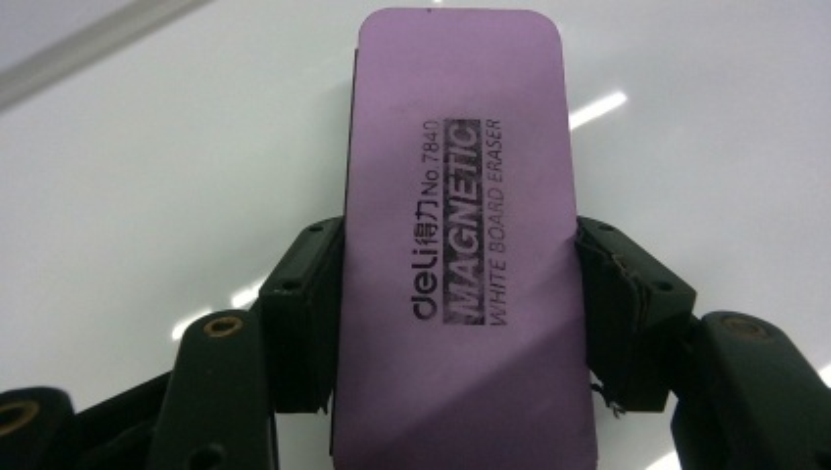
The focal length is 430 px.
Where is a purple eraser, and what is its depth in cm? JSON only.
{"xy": [463, 396], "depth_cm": 7.5}
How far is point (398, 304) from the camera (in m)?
0.079
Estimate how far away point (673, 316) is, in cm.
6.5
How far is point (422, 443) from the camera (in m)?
0.074
